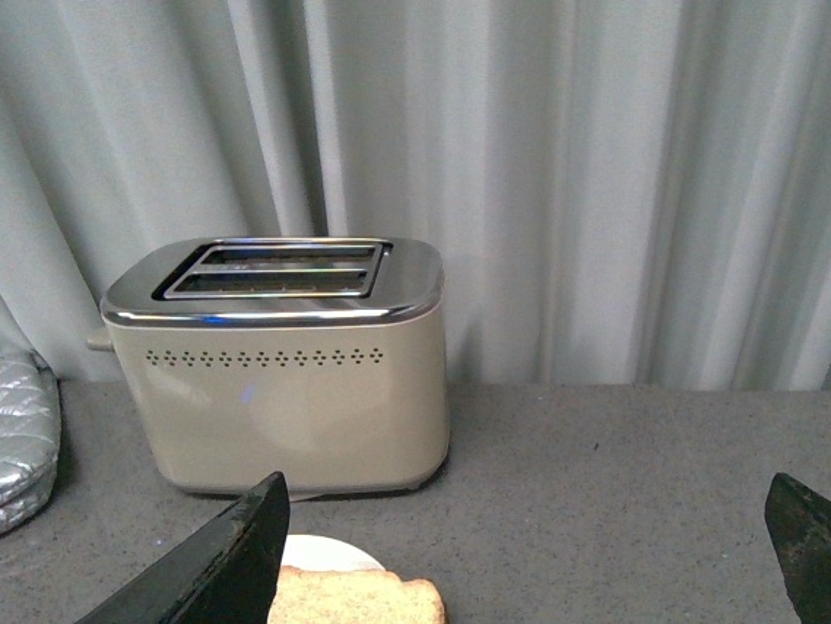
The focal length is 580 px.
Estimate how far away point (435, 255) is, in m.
0.49
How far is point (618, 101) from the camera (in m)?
0.51
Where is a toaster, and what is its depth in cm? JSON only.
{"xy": [273, 354], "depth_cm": 40.7}
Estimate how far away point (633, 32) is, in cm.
47.8
